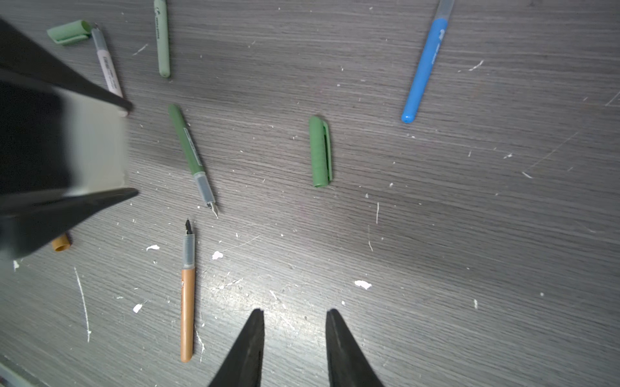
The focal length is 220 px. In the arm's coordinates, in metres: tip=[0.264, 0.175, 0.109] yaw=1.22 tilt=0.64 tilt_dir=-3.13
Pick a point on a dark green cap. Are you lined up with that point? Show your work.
Dark green cap: at (320, 151)
Where the gripper would land if lowered straight down: (323, 271)
Gap right in the image ≈ 0.003 m
Gap up in the image ≈ 0.098 m
Image right, in the arm's axes = (cos(yaw), sin(yaw)) = (cos(1.22), sin(1.22)) = (0.344, 0.939)
Image up, in the arm's axes = (-sin(yaw), cos(yaw)) = (-0.939, 0.344)
Move = gap right * image right + gap up * image up = 0.003 * (0.344, 0.939) + 0.098 * (-0.939, 0.344) = (-0.091, 0.037) m
Goal = tip + move = (0.264, 0.175) + (-0.091, 0.037) = (0.173, 0.212) m
Distance to move = sqrt((-0.091)^2 + 0.037^2) = 0.098 m
Lined up (within 0.02 m)? 0.098 >= 0.02, so no
